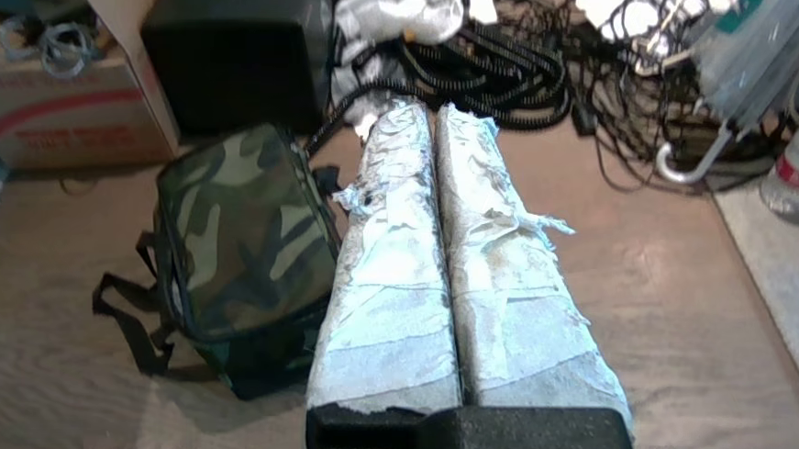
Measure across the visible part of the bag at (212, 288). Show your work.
Actual size ≈ 34.3 cm
Edges: (189, 379), (256, 126)
Size in the image = √((256 − 189)² + (379 − 126)²) = 262 px
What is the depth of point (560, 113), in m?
1.011
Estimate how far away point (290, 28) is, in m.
0.852
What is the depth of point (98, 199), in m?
0.965
